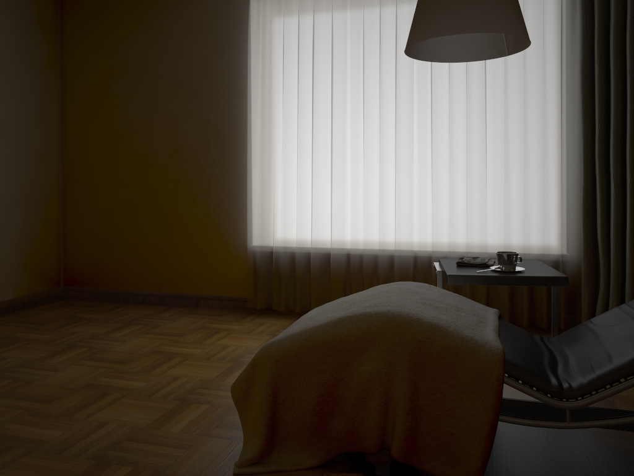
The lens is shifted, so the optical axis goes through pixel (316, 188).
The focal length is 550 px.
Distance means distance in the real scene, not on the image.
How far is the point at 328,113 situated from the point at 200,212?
122 centimetres

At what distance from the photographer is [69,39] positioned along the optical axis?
440 cm

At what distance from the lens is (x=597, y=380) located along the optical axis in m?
1.56

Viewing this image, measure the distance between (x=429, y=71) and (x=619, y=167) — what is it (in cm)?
124

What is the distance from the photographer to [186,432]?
2.03 metres

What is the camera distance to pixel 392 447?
1.65 meters

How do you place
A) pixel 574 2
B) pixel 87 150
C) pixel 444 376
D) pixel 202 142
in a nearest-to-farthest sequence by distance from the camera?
pixel 444 376 < pixel 574 2 < pixel 202 142 < pixel 87 150

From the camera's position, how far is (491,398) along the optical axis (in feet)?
5.24

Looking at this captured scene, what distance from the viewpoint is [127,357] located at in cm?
290

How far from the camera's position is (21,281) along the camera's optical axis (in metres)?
4.06

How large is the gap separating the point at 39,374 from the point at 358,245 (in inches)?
77.4

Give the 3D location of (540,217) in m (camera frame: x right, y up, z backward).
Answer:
(1.35, -0.18, -3.30)

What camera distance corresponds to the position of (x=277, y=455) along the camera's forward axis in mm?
1797

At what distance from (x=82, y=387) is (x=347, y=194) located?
1.94m

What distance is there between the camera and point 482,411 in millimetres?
1597

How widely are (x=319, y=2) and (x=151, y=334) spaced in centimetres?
241

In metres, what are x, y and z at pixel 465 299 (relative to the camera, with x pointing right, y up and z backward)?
(0.58, -0.44, -2.15)

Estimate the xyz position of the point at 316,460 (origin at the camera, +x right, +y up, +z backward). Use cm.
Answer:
(0, -88, -177)

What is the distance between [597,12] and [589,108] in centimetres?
52

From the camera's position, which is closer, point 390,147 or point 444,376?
point 444,376

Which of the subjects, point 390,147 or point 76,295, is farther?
point 76,295

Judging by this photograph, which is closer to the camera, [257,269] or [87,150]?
[257,269]

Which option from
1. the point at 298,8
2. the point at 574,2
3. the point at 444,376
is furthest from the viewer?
the point at 298,8
